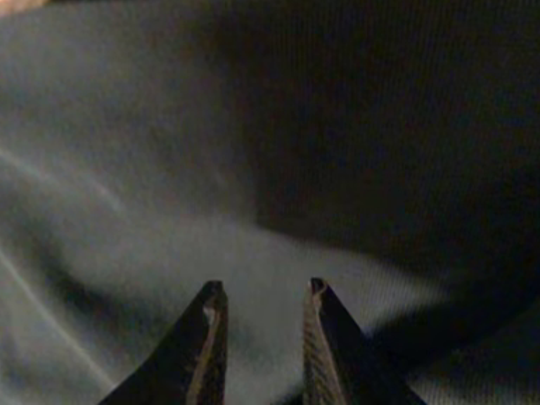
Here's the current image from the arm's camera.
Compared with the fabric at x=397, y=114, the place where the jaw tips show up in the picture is lower.
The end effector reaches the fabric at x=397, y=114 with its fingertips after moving 2.8 cm right, 3.7 cm up and 2.1 cm forward.
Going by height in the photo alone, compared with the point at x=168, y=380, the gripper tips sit higher.
